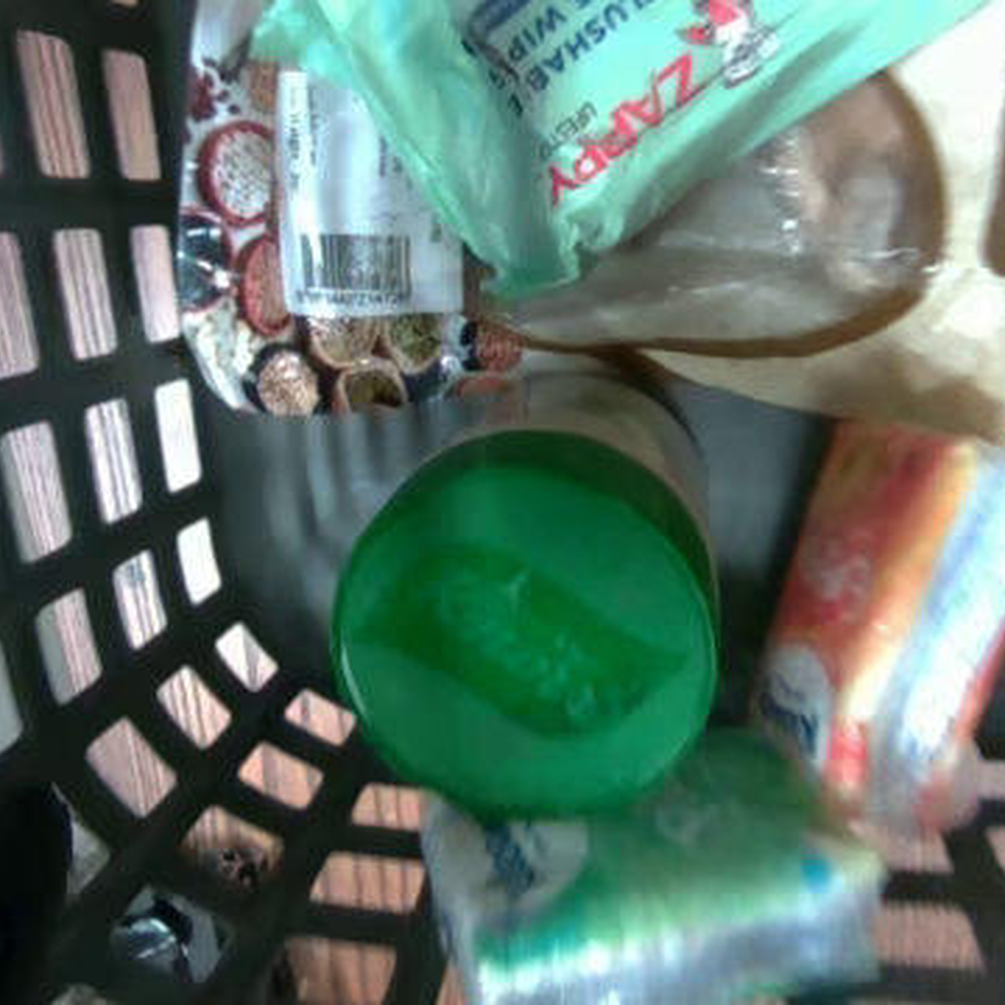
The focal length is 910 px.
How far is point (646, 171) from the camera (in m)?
0.154
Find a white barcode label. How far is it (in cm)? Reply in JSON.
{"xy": [372, 252], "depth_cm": 18.8}
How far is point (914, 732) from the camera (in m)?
0.165
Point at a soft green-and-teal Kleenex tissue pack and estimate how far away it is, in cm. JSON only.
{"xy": [565, 110], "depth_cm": 15.1}
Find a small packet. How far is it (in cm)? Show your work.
Pixel: (931, 517)
Edge pixels: (840, 800), (957, 439)
Apparent span = sqrt((957 - 840)^2 + (800 - 439)^2) = 379 px
Actual span ≈ 7.0 cm
Depth = focal length * actual span / apparent span = 910 * 7.0 / 379 = 16.8 cm
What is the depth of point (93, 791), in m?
0.181
